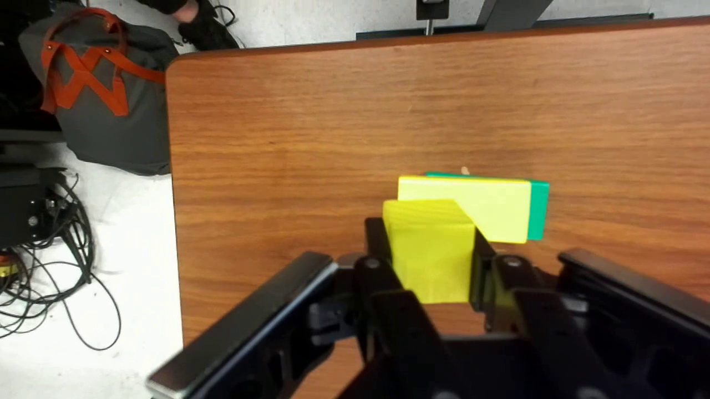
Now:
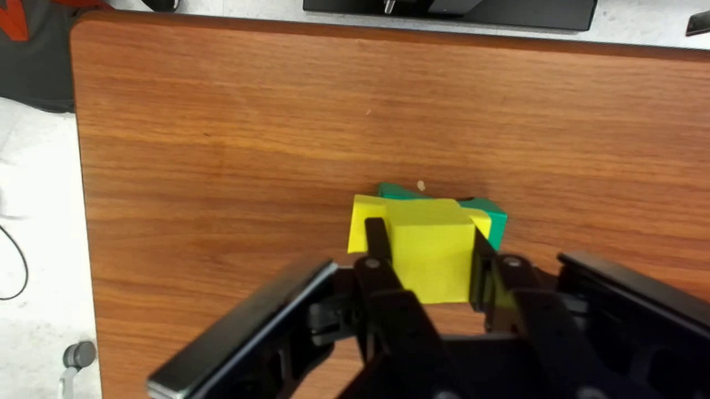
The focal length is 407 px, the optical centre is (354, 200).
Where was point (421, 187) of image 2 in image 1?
[466, 173]
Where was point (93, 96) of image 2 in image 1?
[182, 120]
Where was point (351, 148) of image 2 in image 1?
[396, 142]
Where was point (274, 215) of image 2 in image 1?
[331, 210]
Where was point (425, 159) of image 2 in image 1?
[465, 145]
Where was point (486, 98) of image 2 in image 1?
[518, 83]
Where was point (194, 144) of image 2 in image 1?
[261, 152]
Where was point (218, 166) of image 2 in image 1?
[281, 169]
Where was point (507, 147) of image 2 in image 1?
[545, 126]
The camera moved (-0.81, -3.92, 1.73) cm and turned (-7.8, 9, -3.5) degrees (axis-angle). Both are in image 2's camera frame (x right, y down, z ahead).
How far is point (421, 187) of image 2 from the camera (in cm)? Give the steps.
Match in image 1: (466, 173)
Lens distortion: small
Without the rotation = (466, 173) rotated by (7.8, -9, 3.5) degrees = (404, 123)
Parallax in y = 123 − 187 = -64 px
Pixels from centre = 123 − 200 = -77 px
Depth = (focal length × move down − pixels from centre × move ahead) ÷ parallax = (407 × (-3.92) − (-77) × 1.73) ÷ (-64) = (-1595.44 − (-133.21)) ÷ (-64) = -1462.23 ÷ (-64) = 22.8 cm
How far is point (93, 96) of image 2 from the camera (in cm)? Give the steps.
Match in image 1: (182, 120)
Lens distortion: small
Without the rotation = (182, 120) rotated by (7.8, -9, 3.5) degrees = (99, 37)
Parallax in y = 37 − 96 = -59 px
Pixels from centre = 37 − 200 = -163 px
Depth = (focal length × move down − pixels from centre × move ahead) ÷ parallax = (407 × (-3.92) − (-163) × 1.73) ÷ (-59) = (-1595.44 − (-281.99)) ÷ (-59) = -1313.45 ÷ (-59) = 22.3 cm
